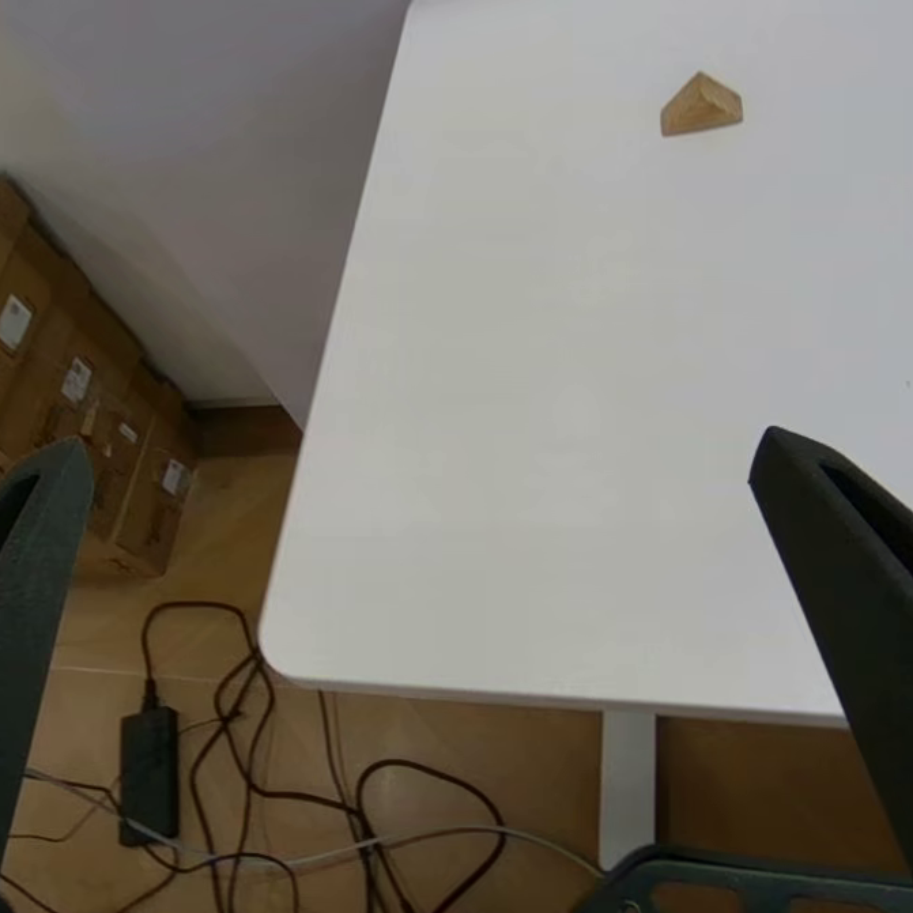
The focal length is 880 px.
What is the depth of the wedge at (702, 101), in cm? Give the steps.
Real size ~ 4.6 cm
Endpoints: (662, 109), (739, 94)
Size in pixels = sqrt((739 - 662)**2 + (109 - 94)**2) = 78 px
Distance from the camera = focal length * real size / size in pixels = 880 * 4.6 / 78 = 51.9 cm
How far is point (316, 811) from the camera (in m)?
1.211
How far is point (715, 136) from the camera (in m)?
0.539
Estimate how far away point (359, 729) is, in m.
1.248
